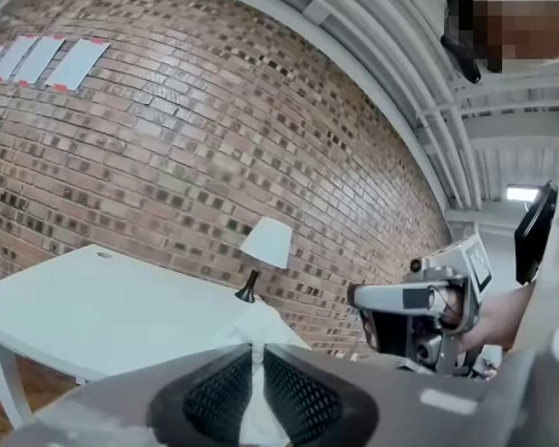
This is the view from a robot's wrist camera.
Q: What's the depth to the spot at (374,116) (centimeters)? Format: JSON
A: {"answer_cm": 131.6}
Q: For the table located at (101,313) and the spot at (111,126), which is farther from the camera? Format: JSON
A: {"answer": "spot at (111,126)"}
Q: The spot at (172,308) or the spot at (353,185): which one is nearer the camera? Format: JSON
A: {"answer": "spot at (172,308)"}
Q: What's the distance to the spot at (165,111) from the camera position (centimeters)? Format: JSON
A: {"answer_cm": 66.1}
